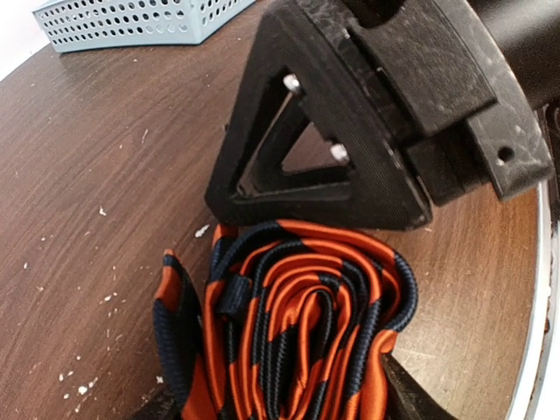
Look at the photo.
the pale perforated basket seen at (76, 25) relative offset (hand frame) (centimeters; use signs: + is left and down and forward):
26.8, -20.1, 25.6
